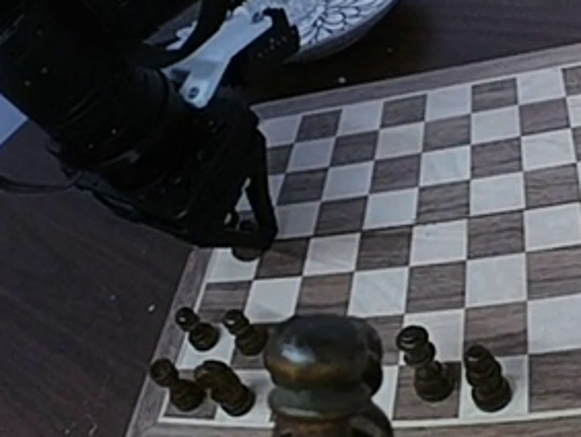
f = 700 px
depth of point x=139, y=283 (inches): 19
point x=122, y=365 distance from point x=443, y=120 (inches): 10
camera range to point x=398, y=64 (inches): 21
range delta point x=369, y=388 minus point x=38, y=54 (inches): -7
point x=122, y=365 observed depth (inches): 17
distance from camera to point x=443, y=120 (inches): 17
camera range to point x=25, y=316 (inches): 20
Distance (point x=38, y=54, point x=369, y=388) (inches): 9
